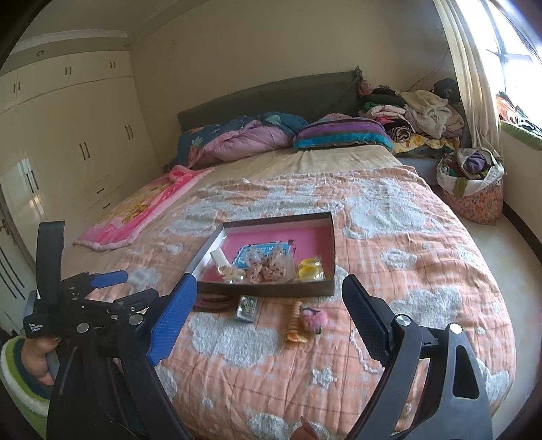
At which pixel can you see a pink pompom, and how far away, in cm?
(315, 319), 27.1 cm

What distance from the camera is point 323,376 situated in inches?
8.36

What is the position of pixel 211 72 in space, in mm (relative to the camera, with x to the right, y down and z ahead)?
(-705, -1836, 2000)

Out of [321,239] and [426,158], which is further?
[426,158]

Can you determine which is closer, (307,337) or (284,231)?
(307,337)

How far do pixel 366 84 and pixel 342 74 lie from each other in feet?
0.953

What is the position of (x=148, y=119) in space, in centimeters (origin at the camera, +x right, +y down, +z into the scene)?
(-179.3, -152.7, 243.4)

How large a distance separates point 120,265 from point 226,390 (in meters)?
0.568

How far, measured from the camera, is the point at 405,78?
145.4 centimetres

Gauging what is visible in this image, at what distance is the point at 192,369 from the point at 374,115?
1781 millimetres

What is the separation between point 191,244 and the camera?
574 mm

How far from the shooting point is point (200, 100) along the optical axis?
7.215 feet

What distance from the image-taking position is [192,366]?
26.0cm

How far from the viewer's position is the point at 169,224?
0.754 m

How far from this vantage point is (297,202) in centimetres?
64.1

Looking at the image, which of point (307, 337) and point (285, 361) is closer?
point (285, 361)

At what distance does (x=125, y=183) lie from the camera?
2.229 metres

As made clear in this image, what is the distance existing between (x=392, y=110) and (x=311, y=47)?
3.940ft
